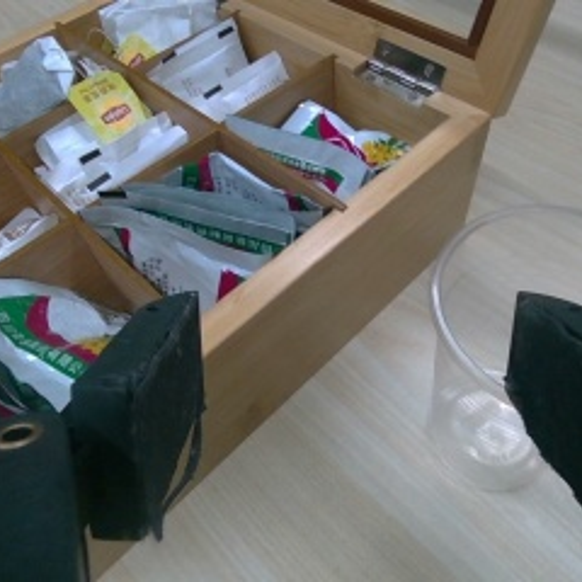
To reach the yellow-tagged tea bag at (105,100), the cup would have to move horizontally in the image, toward the left.
Looking at the image, the cup is positioned relative to the yellow-tagged tea bag at (105,100) in this vertical direction: down.
